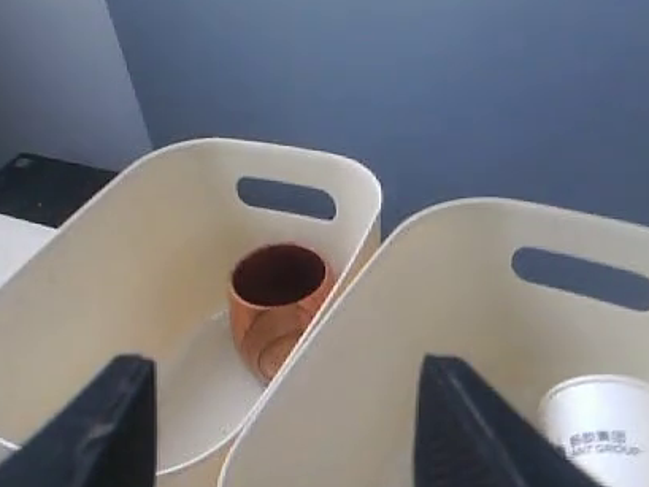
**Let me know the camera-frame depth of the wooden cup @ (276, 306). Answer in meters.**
About 0.472 m from the camera.

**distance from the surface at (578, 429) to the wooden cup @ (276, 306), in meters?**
0.178 m

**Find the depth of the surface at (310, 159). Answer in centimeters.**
Close to 49.2 cm.

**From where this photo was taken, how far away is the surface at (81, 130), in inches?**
47.1 in or so.

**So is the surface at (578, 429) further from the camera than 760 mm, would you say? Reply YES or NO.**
NO

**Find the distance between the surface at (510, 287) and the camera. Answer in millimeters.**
The surface at (510, 287) sits about 453 mm away.

